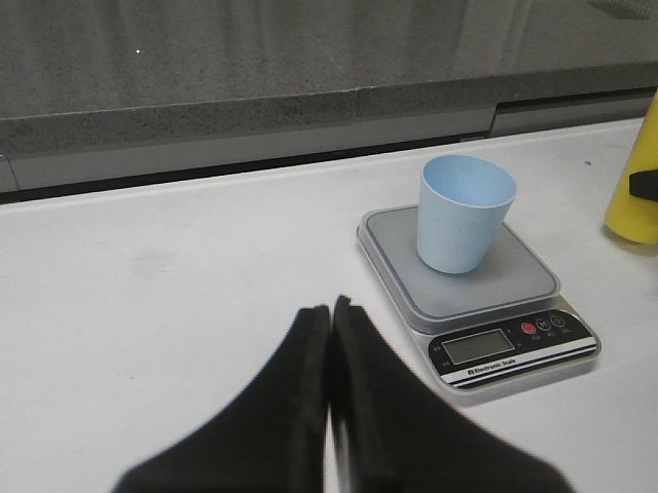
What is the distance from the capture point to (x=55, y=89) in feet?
1.752

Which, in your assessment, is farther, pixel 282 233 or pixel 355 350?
pixel 282 233

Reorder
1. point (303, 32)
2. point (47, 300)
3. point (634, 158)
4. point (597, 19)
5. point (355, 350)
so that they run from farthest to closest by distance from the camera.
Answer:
1. point (597, 19)
2. point (303, 32)
3. point (634, 158)
4. point (47, 300)
5. point (355, 350)

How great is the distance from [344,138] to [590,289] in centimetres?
32.4

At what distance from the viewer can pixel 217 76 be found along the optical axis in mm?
587

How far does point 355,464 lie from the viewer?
0.233 ft

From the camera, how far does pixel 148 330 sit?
41.8 cm

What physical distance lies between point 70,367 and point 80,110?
255mm

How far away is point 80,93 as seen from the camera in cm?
53.1

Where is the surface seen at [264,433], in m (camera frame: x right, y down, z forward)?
(-0.009, 0.028, 0.068)

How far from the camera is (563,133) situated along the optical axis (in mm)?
745

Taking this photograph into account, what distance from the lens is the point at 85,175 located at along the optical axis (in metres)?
0.555

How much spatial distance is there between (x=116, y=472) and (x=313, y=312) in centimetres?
28.3

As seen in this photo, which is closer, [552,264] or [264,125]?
[552,264]

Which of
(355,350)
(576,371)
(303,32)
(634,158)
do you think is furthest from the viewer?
(303,32)

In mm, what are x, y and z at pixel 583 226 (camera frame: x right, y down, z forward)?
(283, 3, 567)

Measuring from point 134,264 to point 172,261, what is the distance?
34 millimetres

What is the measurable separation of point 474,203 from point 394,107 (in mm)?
221

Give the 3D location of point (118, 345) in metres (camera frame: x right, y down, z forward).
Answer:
(-0.168, 0.097, 0.404)

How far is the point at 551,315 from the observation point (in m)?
0.429

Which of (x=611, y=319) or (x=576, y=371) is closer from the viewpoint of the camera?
(x=576, y=371)

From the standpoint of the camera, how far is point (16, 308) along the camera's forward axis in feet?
1.401

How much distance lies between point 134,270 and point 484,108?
49.1 centimetres
